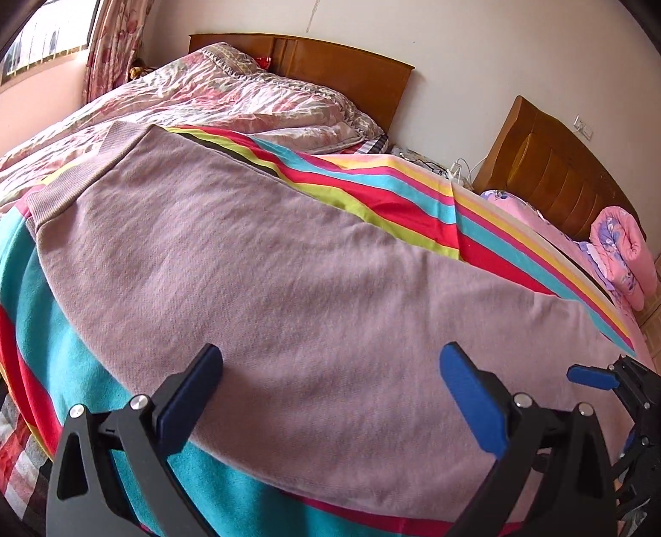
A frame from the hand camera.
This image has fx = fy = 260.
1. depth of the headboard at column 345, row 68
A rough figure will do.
1.16 m from the camera.
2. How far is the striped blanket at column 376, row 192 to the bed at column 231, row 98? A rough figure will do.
About 1.13 m, straight-line.
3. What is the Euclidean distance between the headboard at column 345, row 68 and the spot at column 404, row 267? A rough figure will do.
They're about 1.47 m apart.
